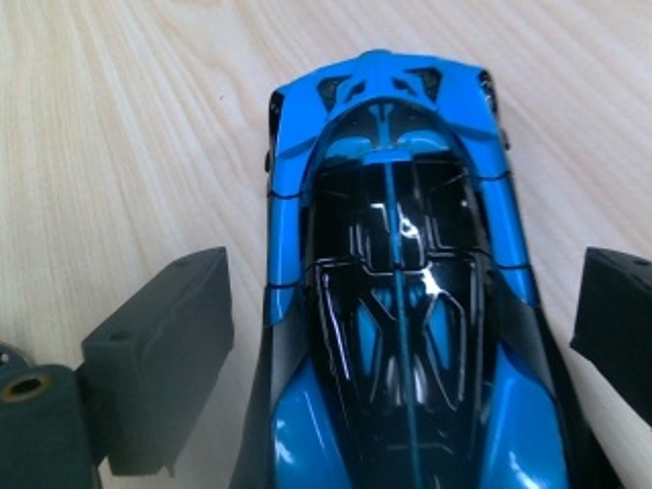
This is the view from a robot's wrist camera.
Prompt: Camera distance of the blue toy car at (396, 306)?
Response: around 7.6 cm

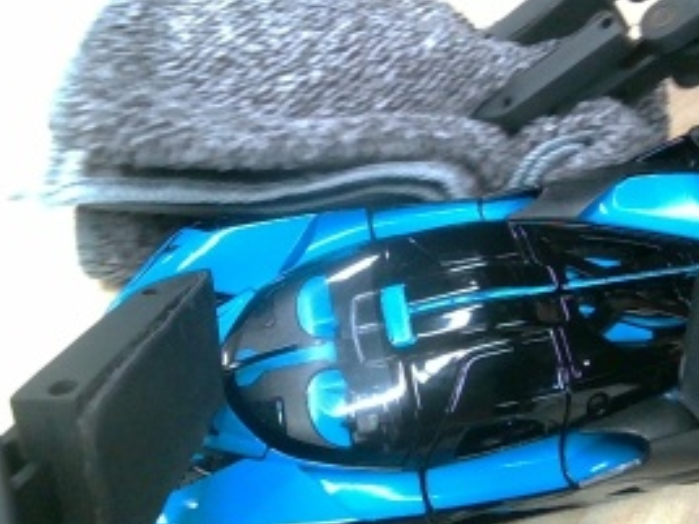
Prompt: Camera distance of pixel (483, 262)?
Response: around 10.1 cm

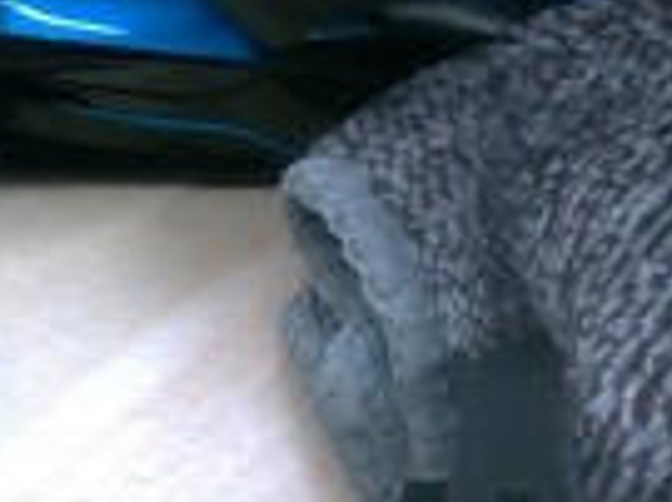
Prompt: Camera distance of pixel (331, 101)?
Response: around 12.2 cm

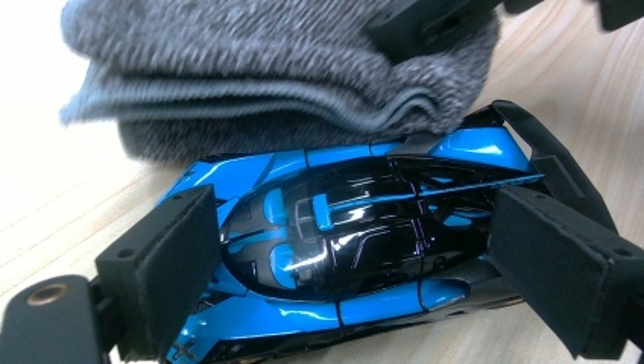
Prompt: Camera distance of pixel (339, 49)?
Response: around 10.6 cm

